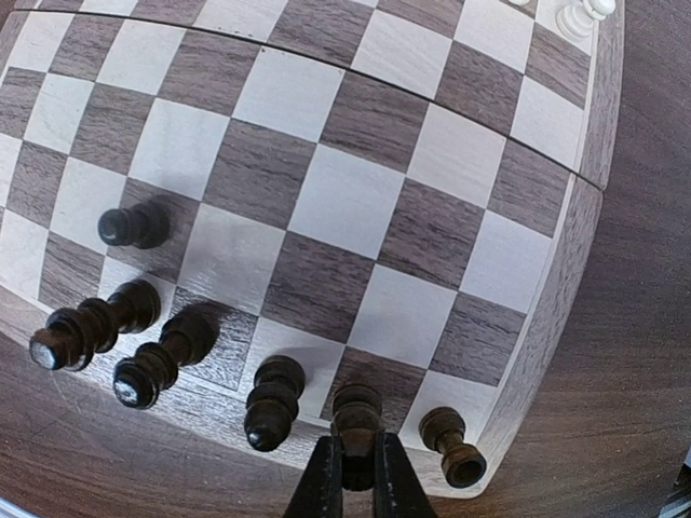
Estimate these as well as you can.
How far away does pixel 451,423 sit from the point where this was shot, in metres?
0.117m
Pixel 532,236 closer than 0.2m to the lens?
Yes
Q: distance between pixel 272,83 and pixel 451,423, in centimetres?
13.2cm
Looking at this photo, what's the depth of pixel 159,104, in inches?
4.3in
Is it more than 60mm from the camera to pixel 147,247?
Yes
